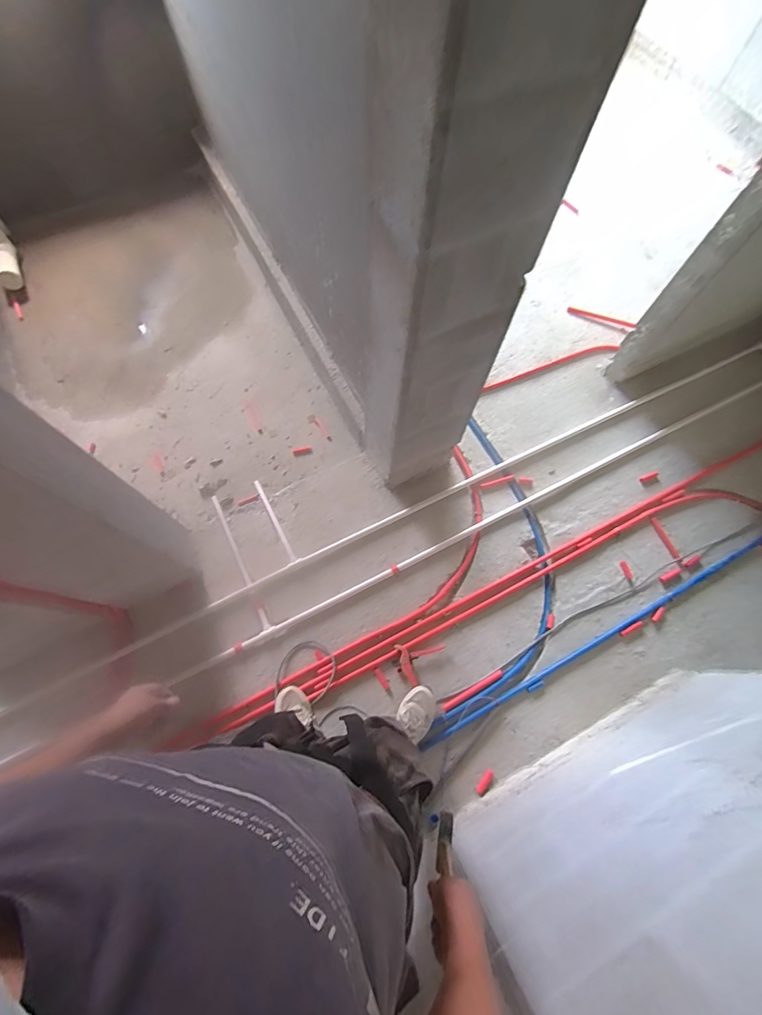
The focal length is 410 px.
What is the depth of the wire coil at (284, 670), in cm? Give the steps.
Edges: (311, 640), (311, 704)
Actual size ≈ 22.4 cm
Size in the image = 704 - 640 = 64 px
Depth = focal length · actual size / size in the image = 410 · 22.4 / 64 = 143.5 cm
